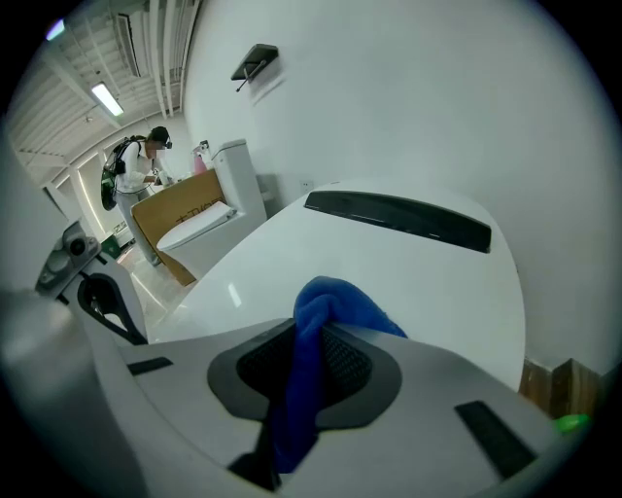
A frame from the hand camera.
If I'm looking through this camera, how far away is the cloth at (x=317, y=340) in inches? Digits only.
4
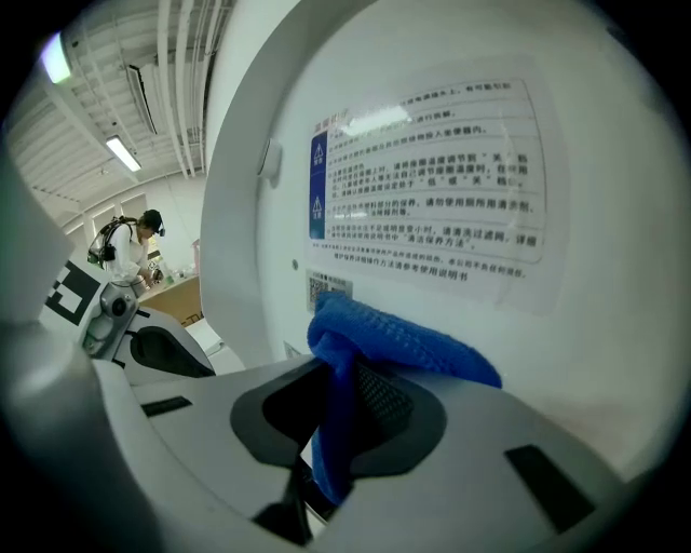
If I'm looking through this camera, how far away is the surface at (x=484, y=345) in inches? Digits only.
2
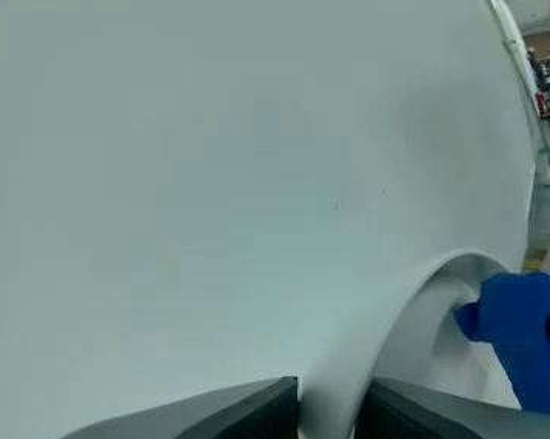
If I'm looking through this camera, how far away is the surface at (x=207, y=171) in inches? Digits only.
7
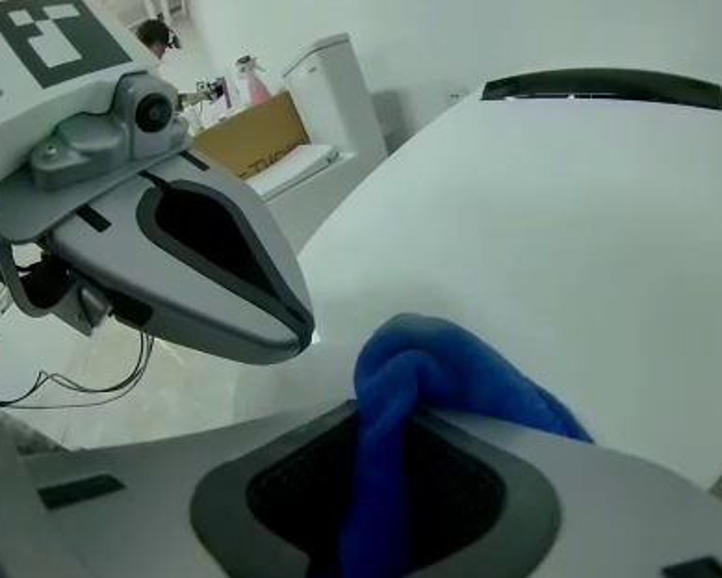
If I'm looking through this camera, how far away is the lid at (x=576, y=238) in inches? Digits only.
5
